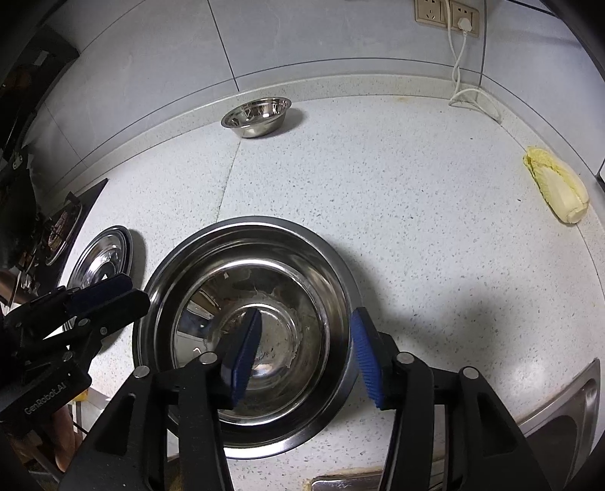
### How far apart are the point at (364, 141) and the speckled worktop at (416, 226) in real space, point to point, in inches?
roughly 6.5 inches

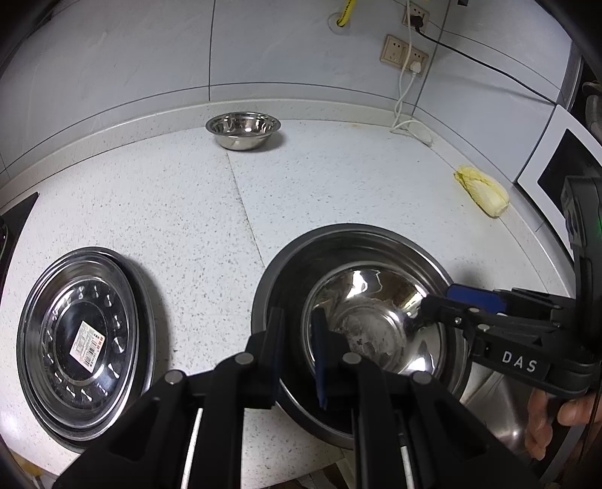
### How far apart are the napa cabbage at (482, 190) and the smaller steel bowl at (377, 301) in real space, point to point, in inches?
roughly 16.2 inches

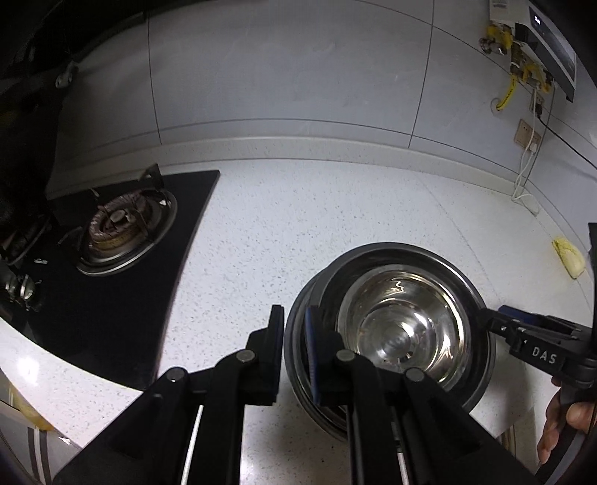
### How far apart are the stacked plates at (299, 358) and the counter at (299, 224) in real space, point to point, in inches?
roughly 7.8 inches

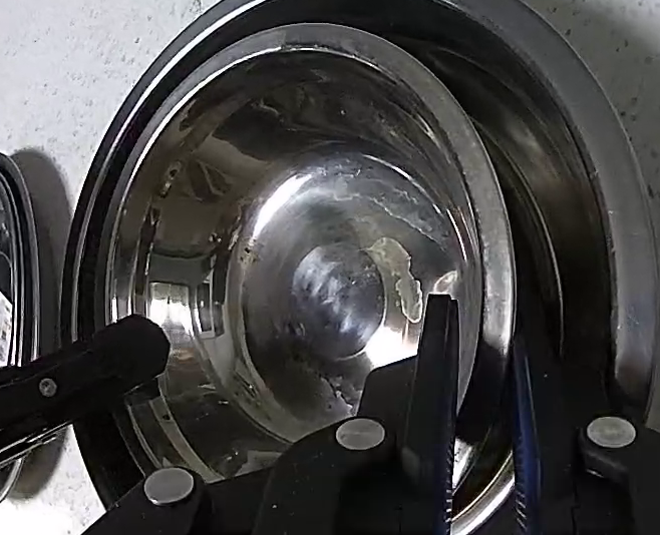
### How far apart are the larger dark-rimmed steel basin at (608, 184) and the barcode label at (0, 329) in real space, point to point, in inches?
roughly 13.2 inches

